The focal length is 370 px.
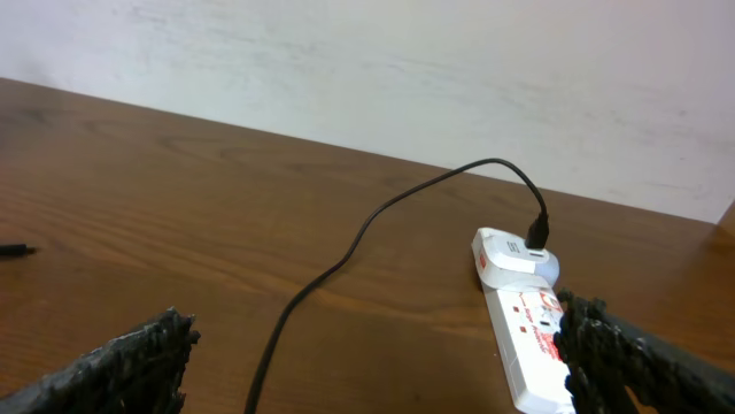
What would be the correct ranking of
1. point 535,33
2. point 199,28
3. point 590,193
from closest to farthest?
point 535,33 < point 199,28 < point 590,193

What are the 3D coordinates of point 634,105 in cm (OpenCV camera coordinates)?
(39.7, -14.7, 54.2)

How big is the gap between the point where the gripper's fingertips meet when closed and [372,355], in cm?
20.7

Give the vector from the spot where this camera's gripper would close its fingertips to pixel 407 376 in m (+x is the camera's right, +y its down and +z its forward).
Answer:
(0.032, 0.092, 0.181)

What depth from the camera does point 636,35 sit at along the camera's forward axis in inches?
19.64

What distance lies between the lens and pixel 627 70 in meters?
0.521

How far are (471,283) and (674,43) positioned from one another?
447mm

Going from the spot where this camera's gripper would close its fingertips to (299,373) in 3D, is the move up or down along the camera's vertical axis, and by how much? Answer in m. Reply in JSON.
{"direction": "down", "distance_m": 0.084}

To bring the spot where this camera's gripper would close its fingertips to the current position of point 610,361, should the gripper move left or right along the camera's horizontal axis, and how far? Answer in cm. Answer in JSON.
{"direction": "right", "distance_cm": 5.1}

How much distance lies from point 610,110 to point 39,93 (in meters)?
0.901

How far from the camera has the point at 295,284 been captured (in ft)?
1.105

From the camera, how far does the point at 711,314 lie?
40.0 centimetres

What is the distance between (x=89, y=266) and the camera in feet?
1.033

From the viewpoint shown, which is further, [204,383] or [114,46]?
[114,46]

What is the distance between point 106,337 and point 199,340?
0.207ft

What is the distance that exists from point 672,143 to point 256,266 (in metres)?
0.628

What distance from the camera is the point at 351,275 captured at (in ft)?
1.180

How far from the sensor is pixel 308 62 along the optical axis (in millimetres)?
560

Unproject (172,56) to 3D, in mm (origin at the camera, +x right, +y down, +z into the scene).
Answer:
(-298, -231, 576)

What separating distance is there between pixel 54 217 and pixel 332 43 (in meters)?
0.401

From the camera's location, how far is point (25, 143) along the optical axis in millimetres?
467

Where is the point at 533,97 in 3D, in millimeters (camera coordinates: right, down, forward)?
(252, -160, 551)

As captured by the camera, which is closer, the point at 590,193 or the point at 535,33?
the point at 535,33

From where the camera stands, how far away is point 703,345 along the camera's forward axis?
35.6cm

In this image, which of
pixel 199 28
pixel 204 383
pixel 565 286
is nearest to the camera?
pixel 204 383

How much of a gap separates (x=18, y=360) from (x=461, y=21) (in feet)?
1.876

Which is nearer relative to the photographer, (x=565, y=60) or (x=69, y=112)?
(x=565, y=60)
